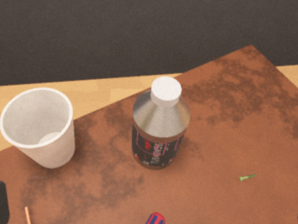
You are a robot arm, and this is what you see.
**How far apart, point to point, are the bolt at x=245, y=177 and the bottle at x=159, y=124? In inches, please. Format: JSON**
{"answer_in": 6.7}

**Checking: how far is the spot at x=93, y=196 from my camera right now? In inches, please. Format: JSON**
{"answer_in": 13.7}

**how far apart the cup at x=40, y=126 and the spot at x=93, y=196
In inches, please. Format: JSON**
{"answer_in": 4.7}

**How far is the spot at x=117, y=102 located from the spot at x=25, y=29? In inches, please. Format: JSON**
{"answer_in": 14.3}

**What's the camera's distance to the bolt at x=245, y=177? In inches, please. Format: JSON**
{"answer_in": 14.6}

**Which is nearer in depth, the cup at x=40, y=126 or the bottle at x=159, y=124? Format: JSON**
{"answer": "bottle"}

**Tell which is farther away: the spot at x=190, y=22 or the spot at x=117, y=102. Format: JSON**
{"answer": "spot at x=190, y=22"}

